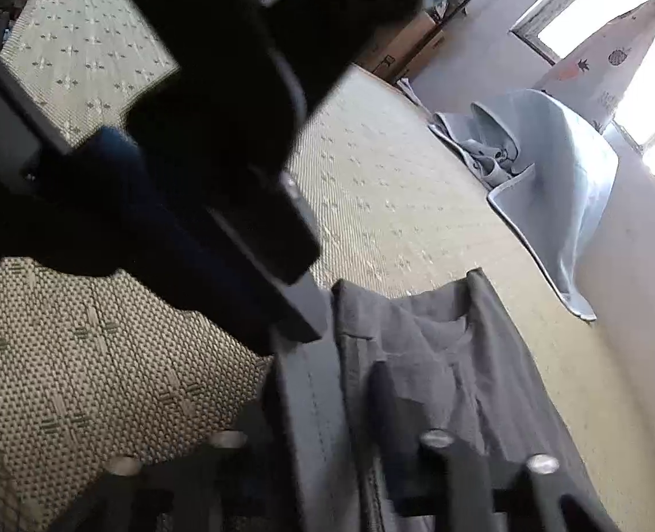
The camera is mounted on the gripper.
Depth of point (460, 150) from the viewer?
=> That's 0.850 meters.
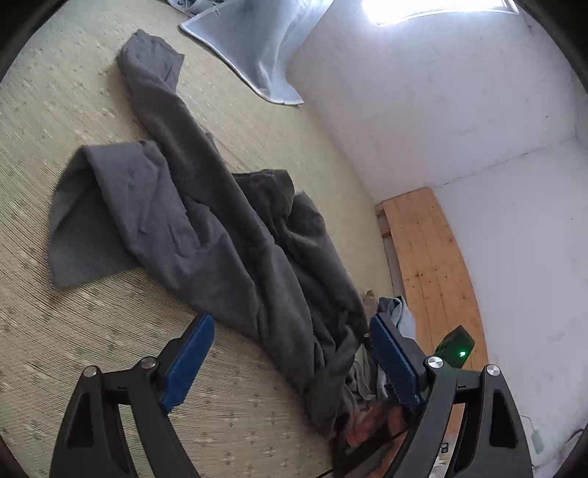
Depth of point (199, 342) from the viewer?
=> That's 0.089 meters.
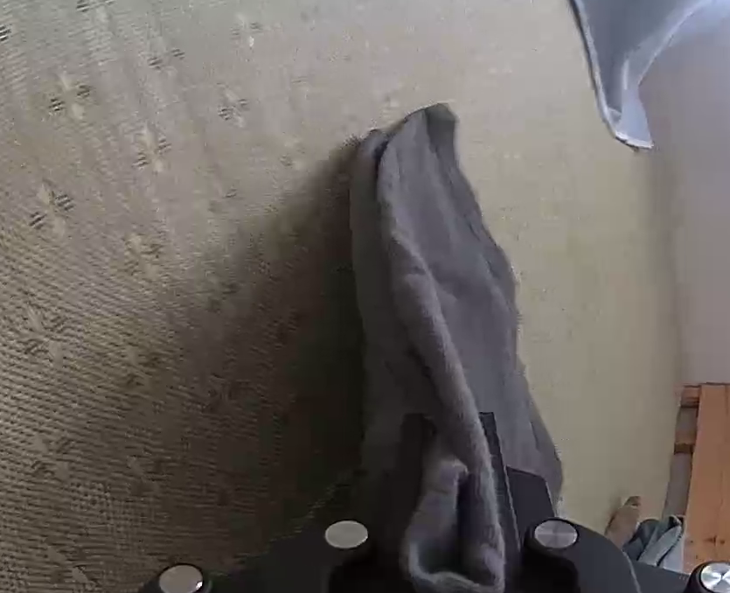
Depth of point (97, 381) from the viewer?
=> That's 0.138 meters.
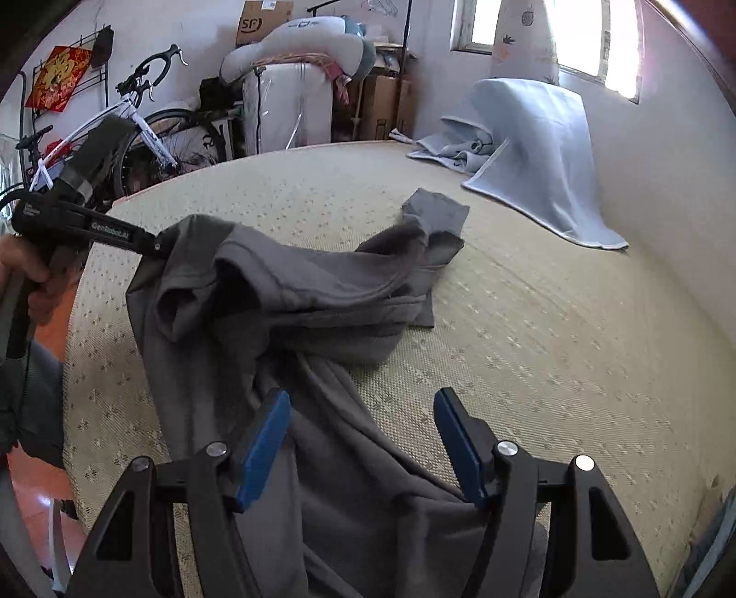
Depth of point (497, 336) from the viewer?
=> That's 0.278 meters.
